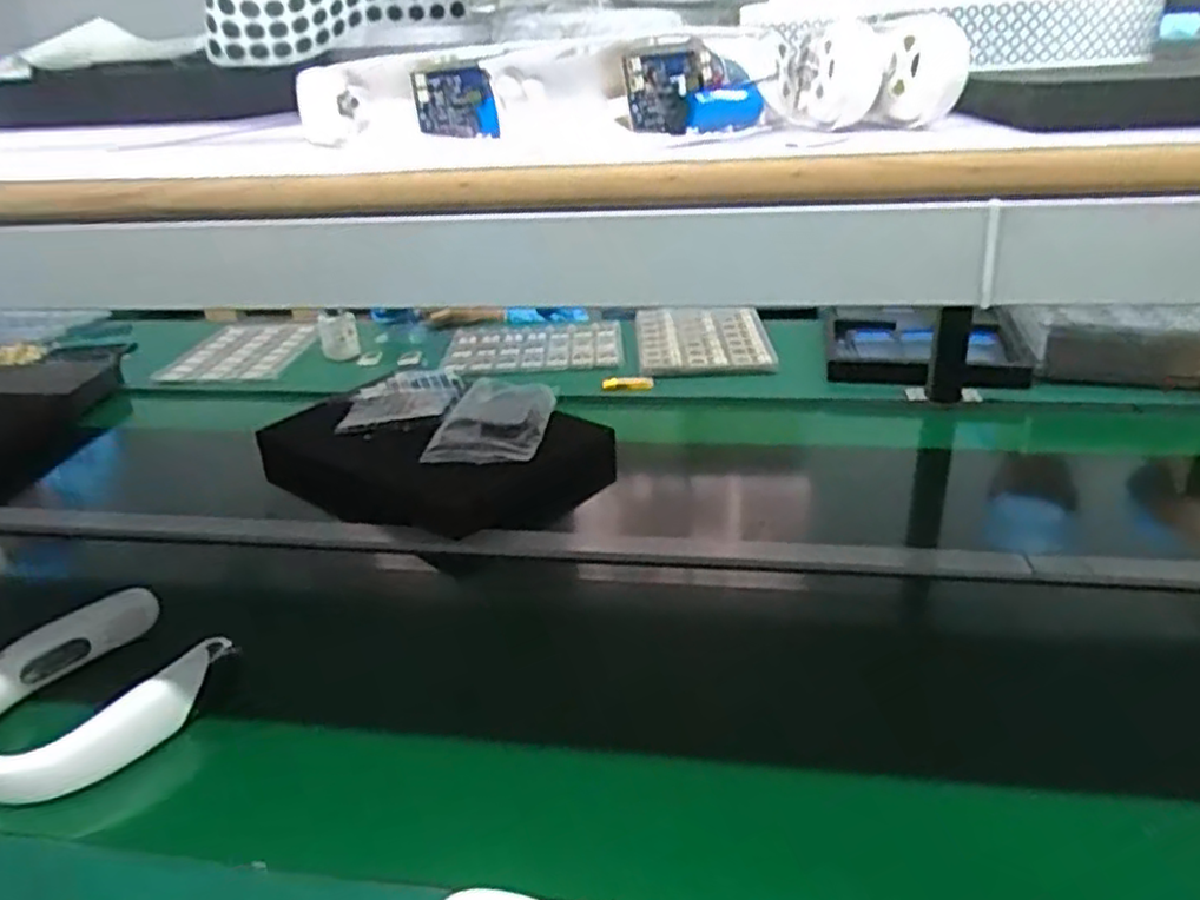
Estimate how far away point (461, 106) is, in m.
0.45
